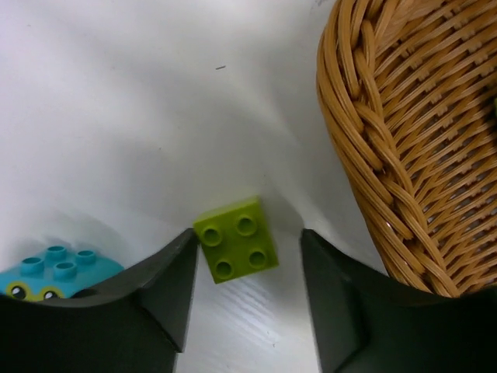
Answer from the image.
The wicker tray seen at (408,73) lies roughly 10.3 centimeters from the fingertips.
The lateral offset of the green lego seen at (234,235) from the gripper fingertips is 0.6 centimeters left.
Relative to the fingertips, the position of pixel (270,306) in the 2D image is lower.
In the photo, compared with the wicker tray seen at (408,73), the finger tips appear lower.
